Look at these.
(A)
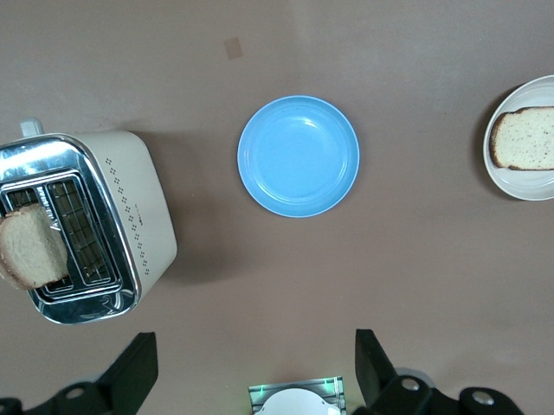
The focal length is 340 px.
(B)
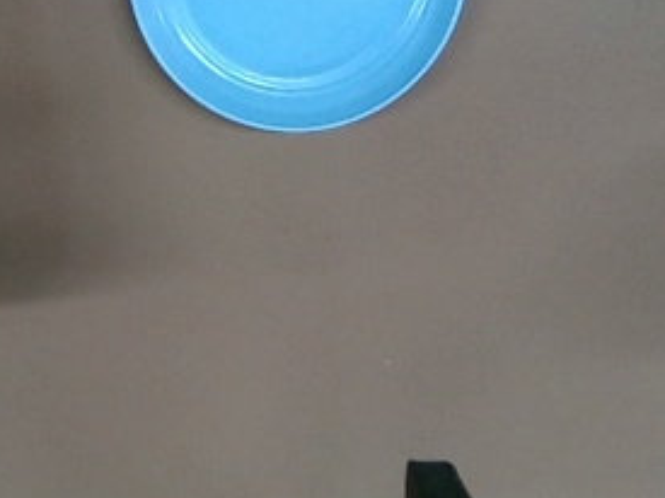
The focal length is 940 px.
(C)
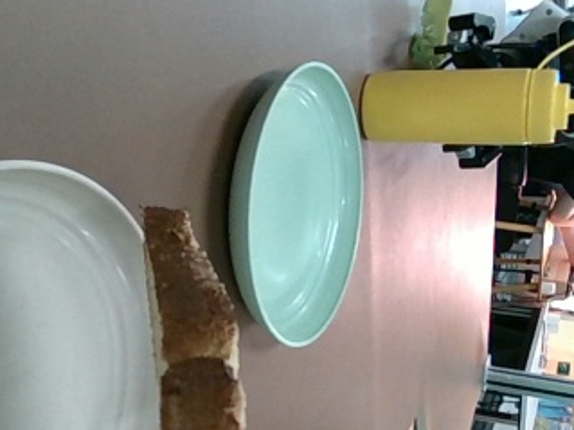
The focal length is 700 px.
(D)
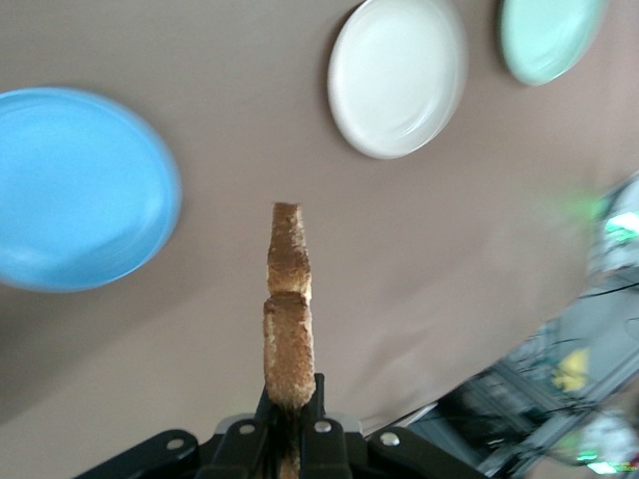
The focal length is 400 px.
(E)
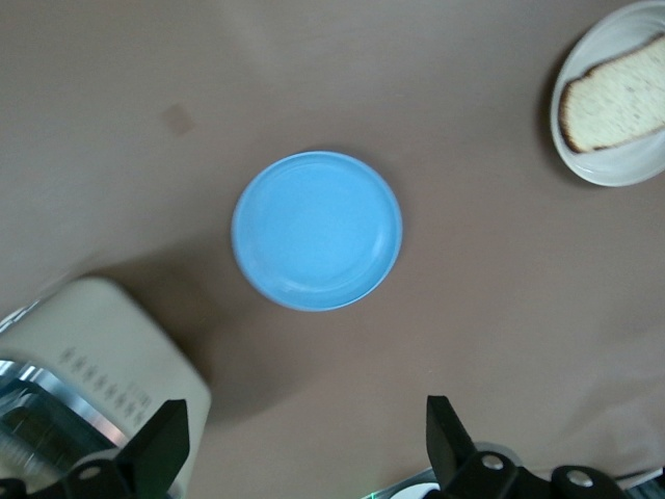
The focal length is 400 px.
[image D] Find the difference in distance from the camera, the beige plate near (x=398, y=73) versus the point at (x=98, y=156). Approximately 4.7 in.
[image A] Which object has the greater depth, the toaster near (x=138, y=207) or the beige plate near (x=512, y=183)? It would be the beige plate.
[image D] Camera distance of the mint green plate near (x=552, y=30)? About 24.3 in.
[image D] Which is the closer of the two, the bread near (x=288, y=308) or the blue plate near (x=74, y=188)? The bread is the nearer one.
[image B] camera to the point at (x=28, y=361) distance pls It's about 24.9 in away.
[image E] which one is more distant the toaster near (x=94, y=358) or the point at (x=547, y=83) It's the point at (x=547, y=83).
